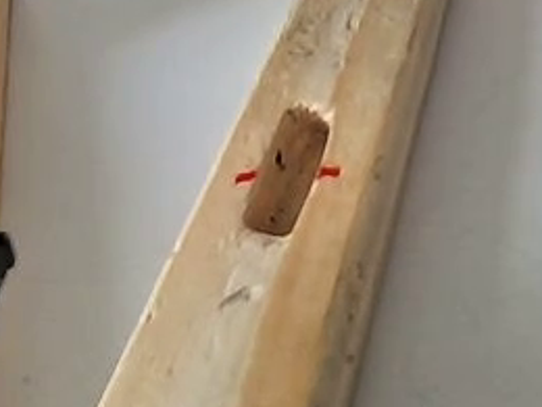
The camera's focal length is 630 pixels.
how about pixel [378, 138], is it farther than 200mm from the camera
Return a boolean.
False

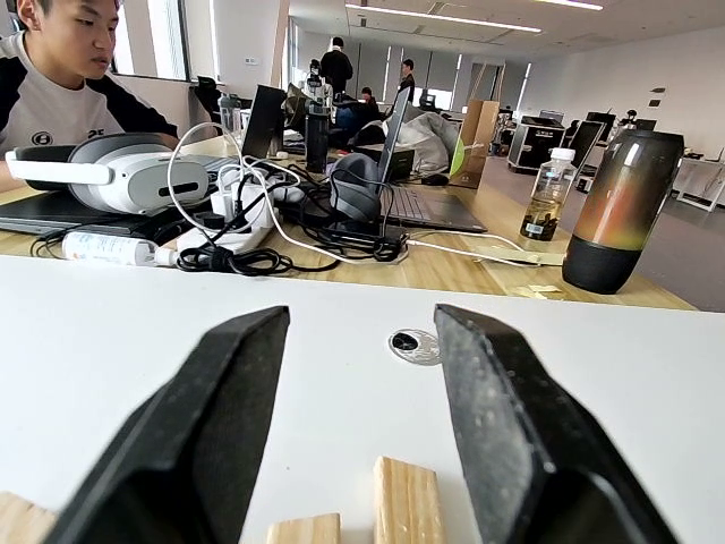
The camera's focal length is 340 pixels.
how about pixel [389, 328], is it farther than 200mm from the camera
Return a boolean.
True

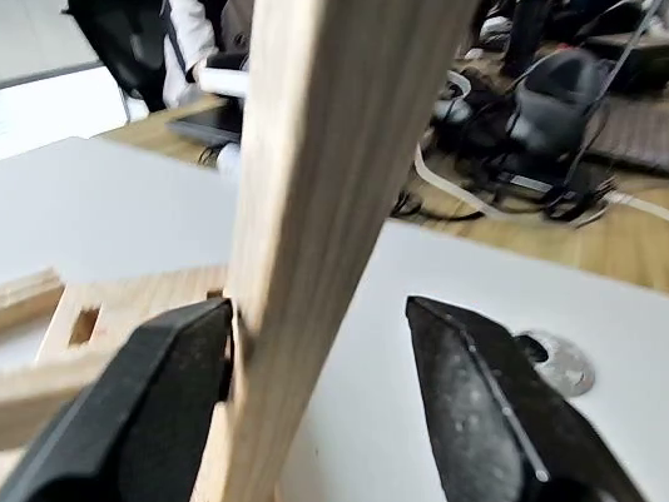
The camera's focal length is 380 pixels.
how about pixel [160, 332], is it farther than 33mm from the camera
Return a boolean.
True

